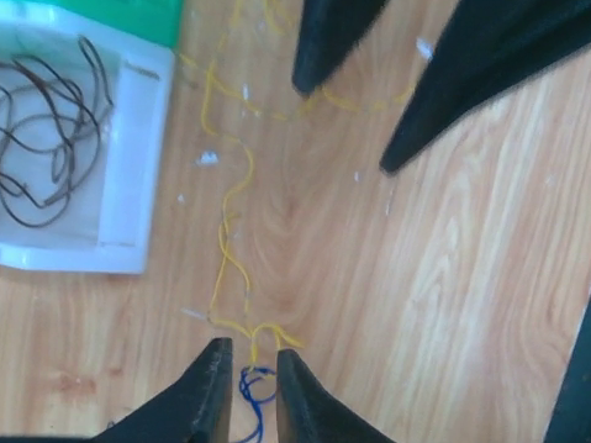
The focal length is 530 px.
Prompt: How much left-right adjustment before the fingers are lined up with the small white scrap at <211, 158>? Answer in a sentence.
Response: Measured left/right from the fingertips, the small white scrap at <211, 158> sits 1.1 inches to the left.

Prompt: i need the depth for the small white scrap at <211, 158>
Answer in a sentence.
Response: In camera coordinates, the small white scrap at <211, 158> has a depth of 12.2 inches.

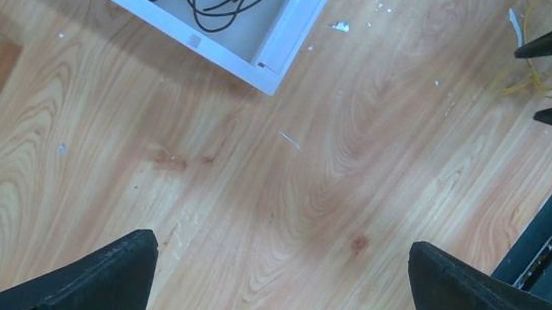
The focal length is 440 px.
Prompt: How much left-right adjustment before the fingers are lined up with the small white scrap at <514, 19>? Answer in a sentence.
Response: Measured left/right from the fingertips, the small white scrap at <514, 19> sits 6.9 inches to the right.

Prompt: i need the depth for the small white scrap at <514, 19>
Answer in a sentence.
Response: In camera coordinates, the small white scrap at <514, 19> has a depth of 13.3 inches.

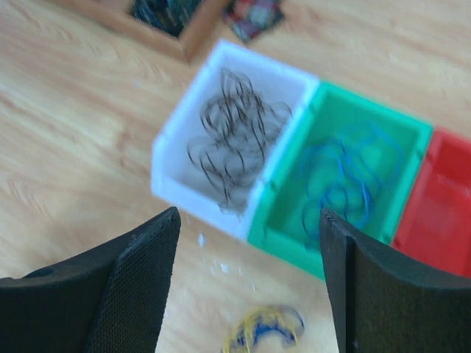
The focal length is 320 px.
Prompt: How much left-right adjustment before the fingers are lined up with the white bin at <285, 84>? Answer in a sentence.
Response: Measured left/right from the fingertips, the white bin sits 1.2 inches to the right.

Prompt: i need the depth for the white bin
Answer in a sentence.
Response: In camera coordinates, the white bin has a depth of 13.6 inches.

